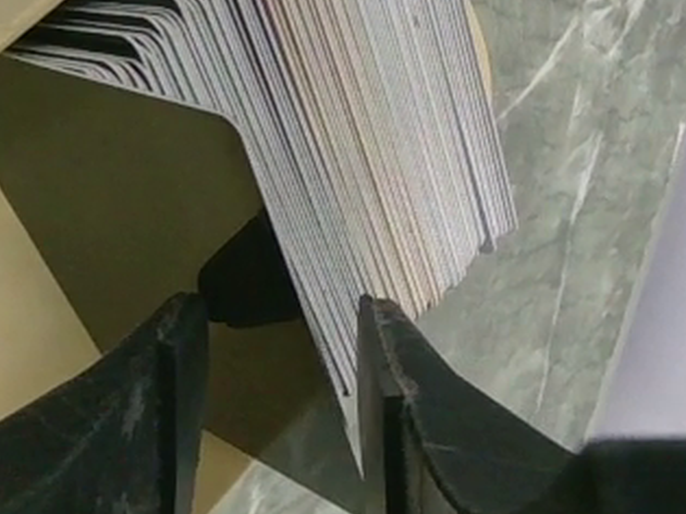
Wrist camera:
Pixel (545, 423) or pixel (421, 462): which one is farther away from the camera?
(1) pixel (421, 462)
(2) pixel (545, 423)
(2) pixel (545, 423)
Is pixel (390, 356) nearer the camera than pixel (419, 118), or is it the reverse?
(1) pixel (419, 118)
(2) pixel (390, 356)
(2) pixel (390, 356)
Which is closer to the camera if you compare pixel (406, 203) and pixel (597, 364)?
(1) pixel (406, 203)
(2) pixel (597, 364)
(1) pixel (406, 203)
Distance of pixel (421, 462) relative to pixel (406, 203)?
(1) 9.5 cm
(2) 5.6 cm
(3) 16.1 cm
(1) 9.5 cm
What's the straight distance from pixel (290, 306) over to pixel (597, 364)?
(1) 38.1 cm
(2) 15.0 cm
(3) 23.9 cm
(3) 23.9 cm
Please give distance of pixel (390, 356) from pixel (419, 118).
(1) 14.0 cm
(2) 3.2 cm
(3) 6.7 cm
(3) 6.7 cm
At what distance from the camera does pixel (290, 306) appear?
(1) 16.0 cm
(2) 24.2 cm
(1) 16.0 cm
